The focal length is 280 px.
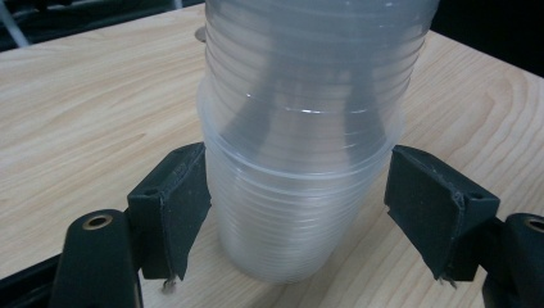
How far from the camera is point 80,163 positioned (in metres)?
0.195

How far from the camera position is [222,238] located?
0.496 ft

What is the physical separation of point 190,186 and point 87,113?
7.78 inches

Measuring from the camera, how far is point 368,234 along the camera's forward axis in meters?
0.174

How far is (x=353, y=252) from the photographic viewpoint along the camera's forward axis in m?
0.166

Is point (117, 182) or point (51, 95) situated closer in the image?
point (117, 182)

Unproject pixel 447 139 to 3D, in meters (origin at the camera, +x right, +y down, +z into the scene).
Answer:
(0.150, -0.013, 0.238)

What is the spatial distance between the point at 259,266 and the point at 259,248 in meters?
0.018

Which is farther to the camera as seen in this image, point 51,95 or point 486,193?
point 51,95

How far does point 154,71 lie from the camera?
274 mm

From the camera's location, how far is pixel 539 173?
218 mm

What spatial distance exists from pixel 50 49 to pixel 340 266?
0.344m

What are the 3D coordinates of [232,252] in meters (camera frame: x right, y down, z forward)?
(-0.020, 0.051, 0.145)

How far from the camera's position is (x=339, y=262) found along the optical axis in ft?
0.529

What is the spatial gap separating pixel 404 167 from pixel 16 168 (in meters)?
0.239

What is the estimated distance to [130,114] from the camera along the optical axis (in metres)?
0.231

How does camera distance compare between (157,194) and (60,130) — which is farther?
(60,130)
